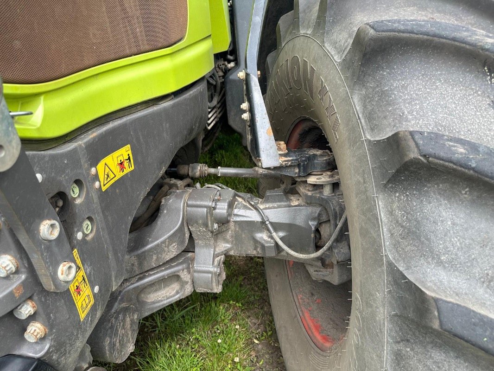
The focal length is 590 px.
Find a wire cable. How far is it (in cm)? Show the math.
Pixel: (277, 237)
Opposite edges: (214, 184), (330, 246)
Span in the image = sqrt((330 - 214)^2 + (246 - 184)^2) = 132 px
Physical span ≈ 39.5 cm
Depth = focal length * physical span / span in the image = 590 * 39.5 / 132 = 176.6 cm
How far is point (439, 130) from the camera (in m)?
1.229
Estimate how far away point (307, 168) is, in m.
1.746
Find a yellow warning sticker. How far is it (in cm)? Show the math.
Pixel: (81, 289)
Opposite edges: (76, 249), (83, 318)
Span in the image = sqrt((83 - 76)^2 + (318 - 249)^2) = 69 px
Physical span ≈ 16.7 cm
Depth = focal length * physical span / span in the image = 590 * 16.7 / 69 = 142.8 cm
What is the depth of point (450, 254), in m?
1.204
